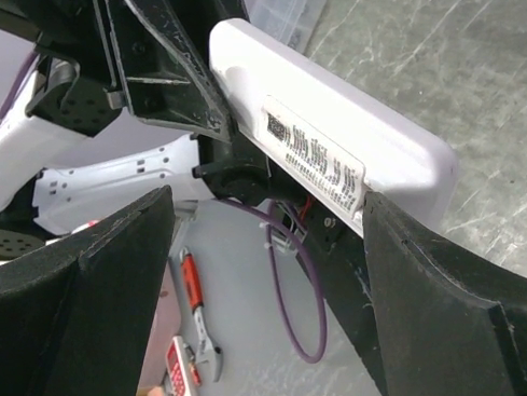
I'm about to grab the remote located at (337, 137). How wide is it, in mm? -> 44
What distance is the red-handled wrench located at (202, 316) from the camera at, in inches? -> 29
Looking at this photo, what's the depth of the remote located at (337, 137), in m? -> 0.16
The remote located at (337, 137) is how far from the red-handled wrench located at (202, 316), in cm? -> 67
